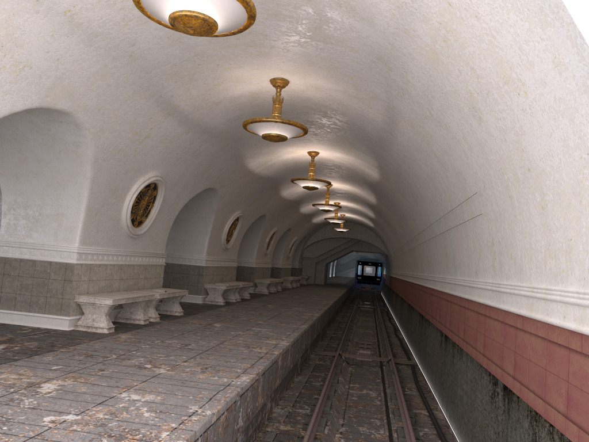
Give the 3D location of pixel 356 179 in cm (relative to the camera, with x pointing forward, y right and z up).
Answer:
(1496, 183, 122)

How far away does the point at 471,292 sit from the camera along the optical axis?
6408 mm

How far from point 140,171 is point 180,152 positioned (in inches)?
39.1

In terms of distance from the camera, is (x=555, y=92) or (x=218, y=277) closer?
(x=555, y=92)

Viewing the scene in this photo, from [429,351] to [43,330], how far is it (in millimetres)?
7533

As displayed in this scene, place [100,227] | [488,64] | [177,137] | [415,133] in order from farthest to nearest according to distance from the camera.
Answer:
[177,137] > [100,227] > [415,133] > [488,64]

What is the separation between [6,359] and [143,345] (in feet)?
5.77

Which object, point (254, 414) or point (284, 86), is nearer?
point (254, 414)

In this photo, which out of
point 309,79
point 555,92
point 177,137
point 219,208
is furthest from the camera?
point 219,208

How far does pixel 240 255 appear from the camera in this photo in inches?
767

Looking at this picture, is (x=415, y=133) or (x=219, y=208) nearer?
(x=415, y=133)

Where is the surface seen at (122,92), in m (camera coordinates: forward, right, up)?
(6.71, -2.27, 1.68)

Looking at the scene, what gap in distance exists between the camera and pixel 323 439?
264 inches

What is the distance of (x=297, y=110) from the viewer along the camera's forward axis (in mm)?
9308

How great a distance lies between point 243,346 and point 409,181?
4.70 meters

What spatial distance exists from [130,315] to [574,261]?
728cm

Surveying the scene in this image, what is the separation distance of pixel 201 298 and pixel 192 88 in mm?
7096

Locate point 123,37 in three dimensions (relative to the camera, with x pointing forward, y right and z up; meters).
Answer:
(5.76, -1.93, 2.07)

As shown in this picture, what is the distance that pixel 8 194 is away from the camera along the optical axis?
304 inches

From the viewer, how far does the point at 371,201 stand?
18.0 m

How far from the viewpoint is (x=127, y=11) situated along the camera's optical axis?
212 inches

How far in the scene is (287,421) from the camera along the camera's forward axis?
7340 millimetres

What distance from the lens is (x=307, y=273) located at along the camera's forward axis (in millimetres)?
33251
